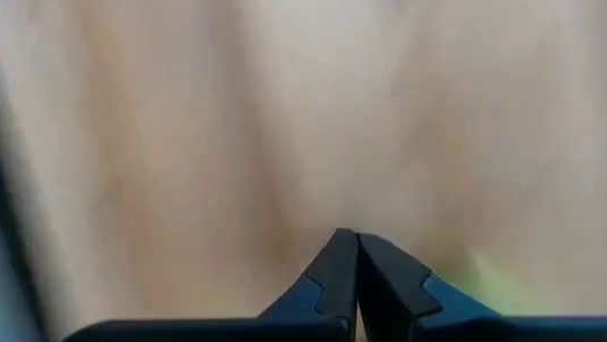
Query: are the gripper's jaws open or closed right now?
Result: they look closed
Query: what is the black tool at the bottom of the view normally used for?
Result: gripping and picking things up
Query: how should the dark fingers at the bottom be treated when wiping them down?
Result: wipe them gently with a soft cloth while the robot is powered off.
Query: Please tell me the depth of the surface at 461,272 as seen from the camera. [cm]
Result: 9.9cm.
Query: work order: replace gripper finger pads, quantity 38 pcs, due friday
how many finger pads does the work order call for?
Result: 38 pcs
